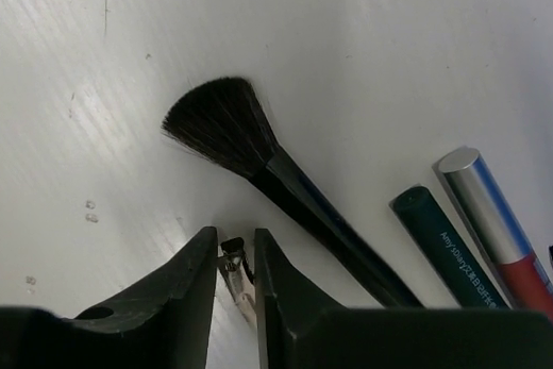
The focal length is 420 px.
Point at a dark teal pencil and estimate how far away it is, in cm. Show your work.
Position in the image: (417, 210)
Endpoints: (432, 265), (463, 243)
Size in pixels = sqrt((463 - 432)^2 + (265 - 243)^2) = 38 px
Actual size: about 1.3 cm
Depth = focal length * actual size / size in pixels = 420 * 1.3 / 38 = 14.4 cm
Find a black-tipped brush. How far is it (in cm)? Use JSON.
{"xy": [218, 119], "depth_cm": 12.8}
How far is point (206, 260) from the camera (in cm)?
11.5
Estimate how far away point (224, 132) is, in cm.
13.0
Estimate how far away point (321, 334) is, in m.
0.033
